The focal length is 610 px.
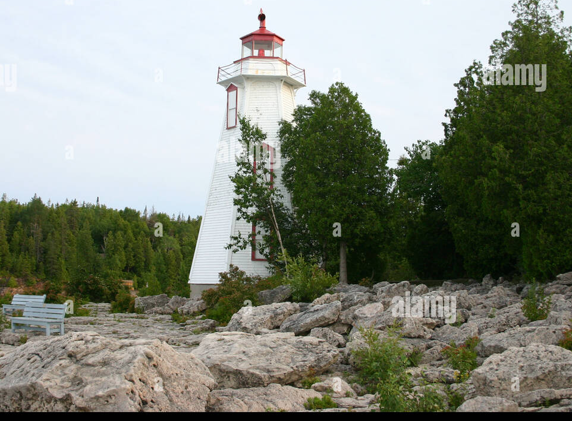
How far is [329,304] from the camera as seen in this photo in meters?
16.9

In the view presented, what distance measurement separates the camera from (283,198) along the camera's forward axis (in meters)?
34.3

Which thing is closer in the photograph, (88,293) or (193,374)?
(193,374)

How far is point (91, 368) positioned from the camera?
323 inches

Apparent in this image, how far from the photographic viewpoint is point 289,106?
35.9 metres

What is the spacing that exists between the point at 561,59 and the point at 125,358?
24892 mm

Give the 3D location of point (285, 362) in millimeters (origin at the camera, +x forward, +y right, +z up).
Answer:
(11118, -24, -2715)

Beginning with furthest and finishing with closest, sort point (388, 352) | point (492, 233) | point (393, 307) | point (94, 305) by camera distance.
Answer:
point (94, 305)
point (492, 233)
point (393, 307)
point (388, 352)

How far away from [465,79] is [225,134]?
13689mm

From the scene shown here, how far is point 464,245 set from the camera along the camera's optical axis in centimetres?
2916

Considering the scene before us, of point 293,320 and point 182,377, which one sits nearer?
point 182,377

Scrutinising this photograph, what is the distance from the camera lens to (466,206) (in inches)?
1189

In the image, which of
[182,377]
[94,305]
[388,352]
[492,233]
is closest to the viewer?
[182,377]

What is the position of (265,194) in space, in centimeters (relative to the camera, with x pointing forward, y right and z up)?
(3151, -106, 82)

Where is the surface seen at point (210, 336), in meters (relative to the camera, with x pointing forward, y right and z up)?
(12.82, -1.59, -2.63)

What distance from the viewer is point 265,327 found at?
1695cm

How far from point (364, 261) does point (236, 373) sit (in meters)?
22.9

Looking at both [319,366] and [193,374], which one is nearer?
[193,374]

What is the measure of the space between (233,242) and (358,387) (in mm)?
22239

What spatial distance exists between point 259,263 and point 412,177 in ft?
38.0

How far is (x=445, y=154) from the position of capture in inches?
1272
